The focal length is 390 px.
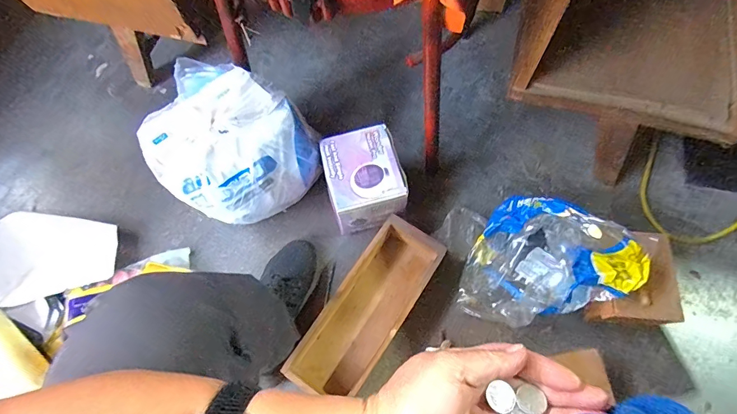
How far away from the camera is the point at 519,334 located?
2.204 feet

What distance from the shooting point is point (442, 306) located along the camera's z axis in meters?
0.679

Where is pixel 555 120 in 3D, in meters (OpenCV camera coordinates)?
(0.383, -0.178, 0.800)

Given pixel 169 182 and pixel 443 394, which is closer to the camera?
pixel 443 394

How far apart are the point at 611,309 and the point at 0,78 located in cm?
126.9

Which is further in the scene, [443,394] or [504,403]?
[504,403]

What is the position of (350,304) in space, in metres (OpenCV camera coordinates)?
(-0.032, 0.170, 0.682)

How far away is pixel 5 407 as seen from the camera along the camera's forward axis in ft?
0.659

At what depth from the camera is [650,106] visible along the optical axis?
599mm

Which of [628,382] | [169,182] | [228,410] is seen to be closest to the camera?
[228,410]

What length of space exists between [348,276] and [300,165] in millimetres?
203

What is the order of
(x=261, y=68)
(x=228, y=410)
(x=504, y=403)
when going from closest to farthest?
1. (x=228, y=410)
2. (x=504, y=403)
3. (x=261, y=68)

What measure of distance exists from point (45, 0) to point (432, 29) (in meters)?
0.764

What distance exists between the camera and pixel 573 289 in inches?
22.64

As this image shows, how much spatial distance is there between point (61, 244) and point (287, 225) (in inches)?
16.03

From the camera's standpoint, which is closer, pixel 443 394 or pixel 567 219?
pixel 443 394

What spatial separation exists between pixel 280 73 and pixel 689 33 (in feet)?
2.437

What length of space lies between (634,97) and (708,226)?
30.5 cm

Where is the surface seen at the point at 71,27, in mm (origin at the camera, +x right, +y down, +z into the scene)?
(-638, -386, 839)

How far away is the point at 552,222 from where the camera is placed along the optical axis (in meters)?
0.615

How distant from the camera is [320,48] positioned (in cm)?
90.1

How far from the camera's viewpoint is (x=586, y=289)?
1.902 feet

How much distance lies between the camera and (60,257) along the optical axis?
707 millimetres
